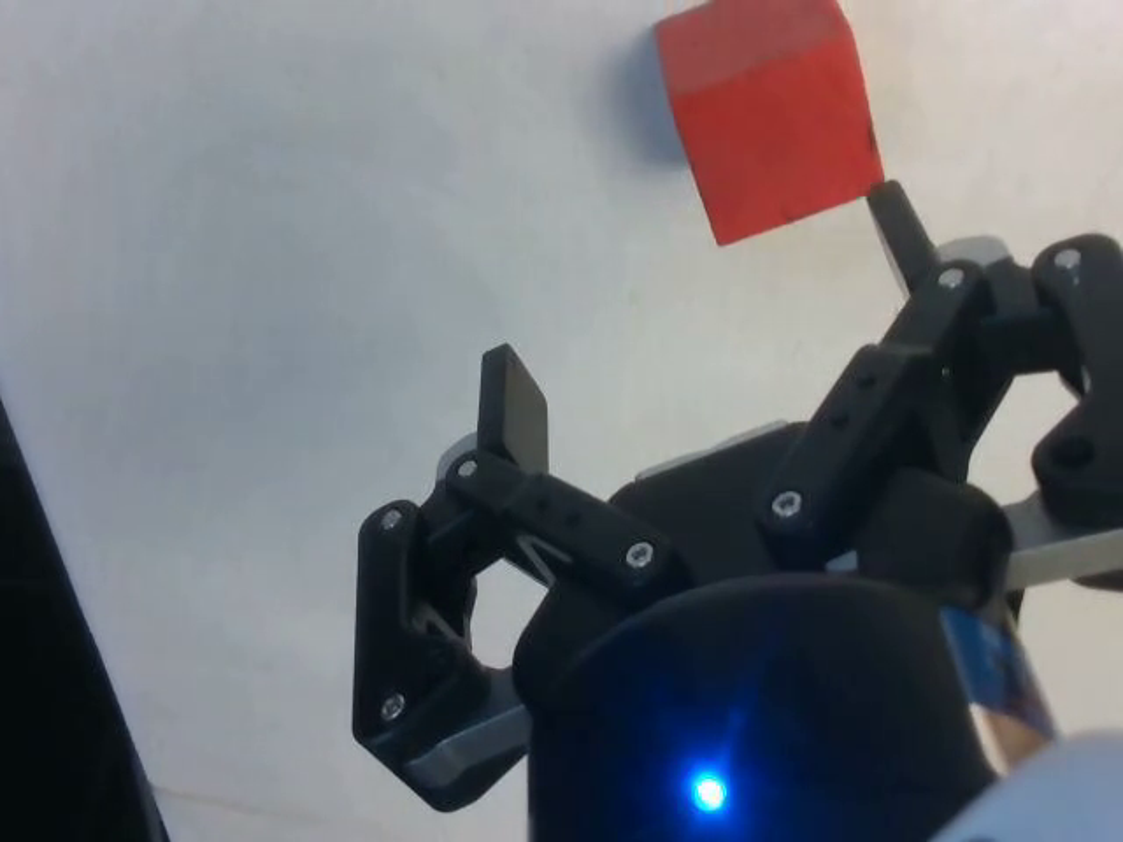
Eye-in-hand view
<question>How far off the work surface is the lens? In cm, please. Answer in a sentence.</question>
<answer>It's 31.9cm up.</answer>
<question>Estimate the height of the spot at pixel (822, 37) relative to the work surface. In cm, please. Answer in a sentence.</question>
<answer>It's 4.8cm up.</answer>
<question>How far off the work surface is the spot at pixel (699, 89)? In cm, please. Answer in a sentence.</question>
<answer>Its height is 5.1cm.</answer>
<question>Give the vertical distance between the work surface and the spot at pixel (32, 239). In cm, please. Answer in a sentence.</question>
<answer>Its height is 0.0cm.</answer>
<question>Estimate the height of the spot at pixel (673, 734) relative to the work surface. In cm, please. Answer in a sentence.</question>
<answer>It's 25.6cm up.</answer>
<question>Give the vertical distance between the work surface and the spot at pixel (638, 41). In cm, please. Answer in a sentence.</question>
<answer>It's 0.0cm up.</answer>
